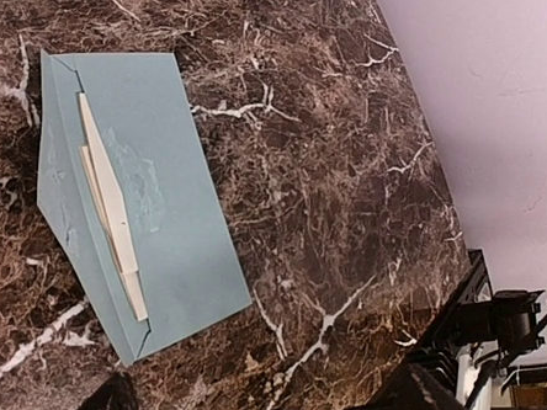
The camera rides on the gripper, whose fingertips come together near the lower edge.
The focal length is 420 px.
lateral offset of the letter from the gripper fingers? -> 10.3 centimeters left
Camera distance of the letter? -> 27.1 centimeters
